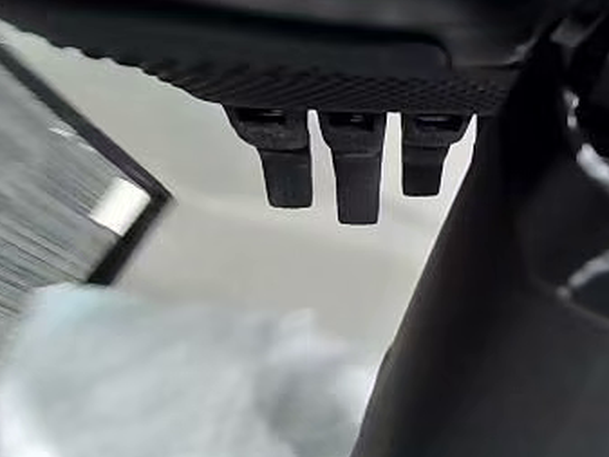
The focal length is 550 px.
**Question:** By what amount is the point at (x=239, y=118) deeper than the point at (x=485, y=300) in meters? Leave out the unit.
**Answer:** 0.052

**Question:** By what amount is the point at (x=416, y=423) deeper than the point at (x=552, y=244) in meters? Leave out the unit.
**Answer:** 0.021

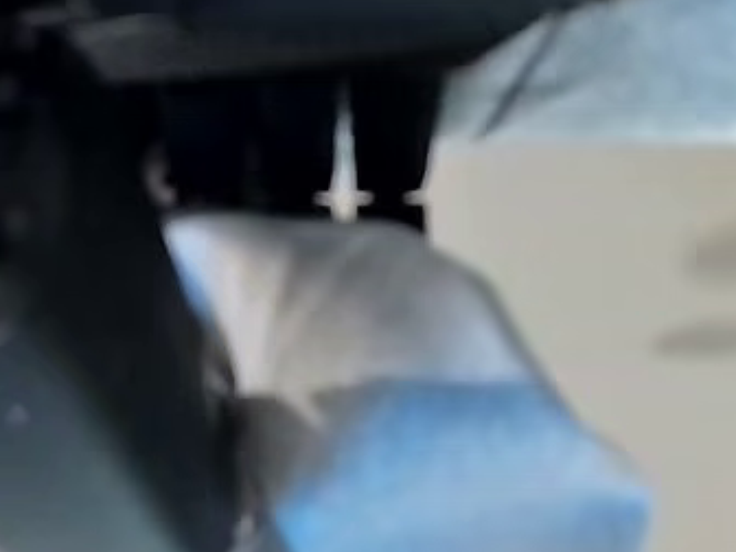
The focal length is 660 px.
**Question:** By what amount is the point at (x=423, y=163) deeper than the point at (x=327, y=520) in meters? Leave out the unit.
**Answer:** 0.033

**Question:** By what amount is the point at (x=695, y=123) deeper than the point at (x=174, y=345) in meters? Leave out the unit.
**Answer:** 0.021

